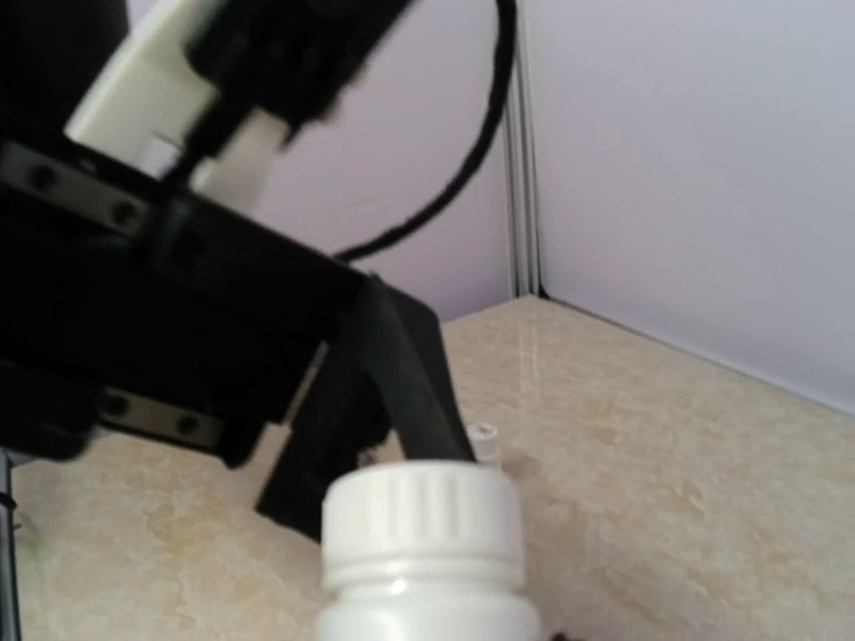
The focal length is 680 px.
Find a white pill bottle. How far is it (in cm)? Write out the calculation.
Position in the image: (422, 534)
Edge pixels: (322, 550), (523, 550)
Span in pixels = 523 − 322 = 201 px
Real span ≈ 2.7 cm
Distance = focal length × real span / span in pixels = 680 × 2.7 / 201 = 9.1 cm
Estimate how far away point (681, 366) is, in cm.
72.2
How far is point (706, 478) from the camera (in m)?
0.534
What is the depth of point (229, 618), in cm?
44.4
